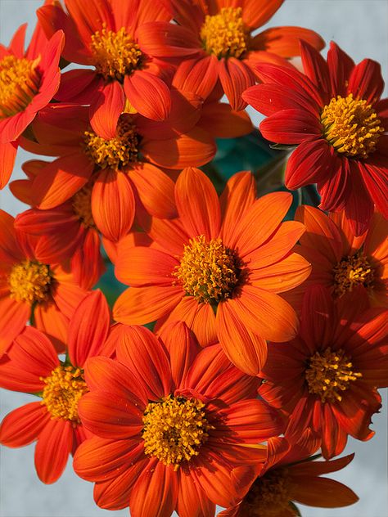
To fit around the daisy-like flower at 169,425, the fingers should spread 2.5 inches.
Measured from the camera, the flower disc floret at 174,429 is 13.6 inches away.
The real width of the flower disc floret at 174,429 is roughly 0.9 inches.
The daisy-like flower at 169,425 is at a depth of 13.6 inches.
